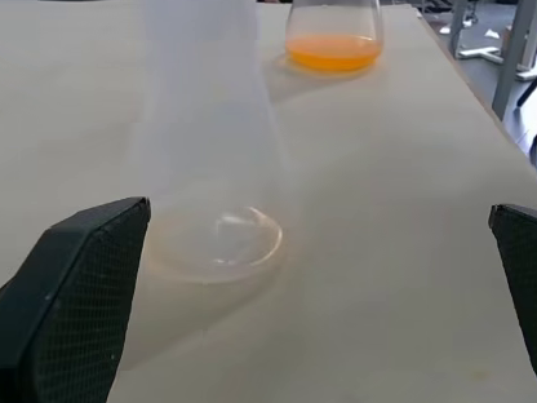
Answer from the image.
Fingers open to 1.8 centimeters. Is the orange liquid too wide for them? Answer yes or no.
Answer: Yes
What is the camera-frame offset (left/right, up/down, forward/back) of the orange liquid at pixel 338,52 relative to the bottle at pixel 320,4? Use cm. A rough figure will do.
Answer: Right: 2 centimeters / down: 4 centimeters / forward: 1 centimeter
